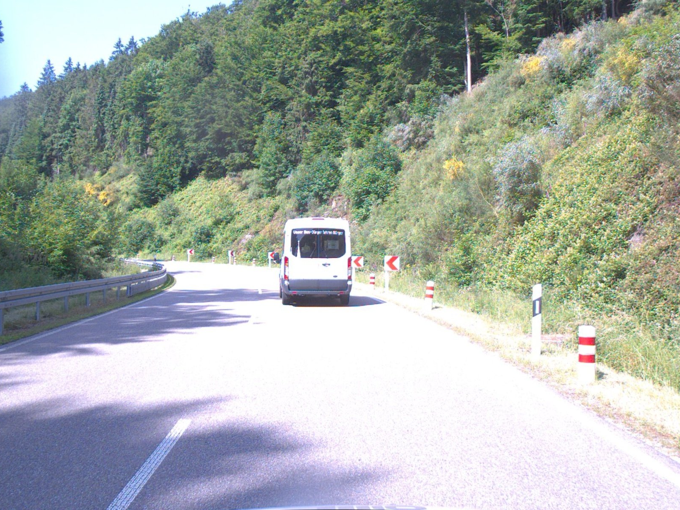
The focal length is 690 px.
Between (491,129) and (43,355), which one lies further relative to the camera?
(491,129)

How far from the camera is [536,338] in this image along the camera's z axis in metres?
12.8

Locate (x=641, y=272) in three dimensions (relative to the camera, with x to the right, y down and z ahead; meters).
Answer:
(5.93, 0.32, 13.55)

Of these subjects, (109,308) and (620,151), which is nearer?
(109,308)

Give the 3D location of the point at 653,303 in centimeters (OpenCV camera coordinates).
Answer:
(561, 82, 1235)

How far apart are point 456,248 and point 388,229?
13.5 meters

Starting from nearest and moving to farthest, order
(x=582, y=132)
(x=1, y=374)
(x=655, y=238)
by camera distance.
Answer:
(x=1, y=374)
(x=655, y=238)
(x=582, y=132)

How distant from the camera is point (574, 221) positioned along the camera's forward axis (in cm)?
1838

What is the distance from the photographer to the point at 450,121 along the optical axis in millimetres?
56080

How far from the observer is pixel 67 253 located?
2940 cm

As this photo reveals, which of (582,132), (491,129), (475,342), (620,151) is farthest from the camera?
(491,129)

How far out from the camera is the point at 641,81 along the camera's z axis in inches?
646

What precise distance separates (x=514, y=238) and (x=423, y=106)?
42840mm

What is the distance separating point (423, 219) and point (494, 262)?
28.5 feet

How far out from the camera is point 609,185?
59.6 feet

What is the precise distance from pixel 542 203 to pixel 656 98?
644cm

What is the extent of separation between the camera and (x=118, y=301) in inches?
867

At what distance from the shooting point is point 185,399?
713cm

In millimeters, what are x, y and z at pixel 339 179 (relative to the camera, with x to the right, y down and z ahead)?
(-18, -7365, 70703)

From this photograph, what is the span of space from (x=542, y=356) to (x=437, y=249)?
2193cm

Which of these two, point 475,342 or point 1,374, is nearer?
point 1,374

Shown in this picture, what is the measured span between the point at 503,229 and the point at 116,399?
19.8 metres

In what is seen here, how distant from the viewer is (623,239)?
591 inches
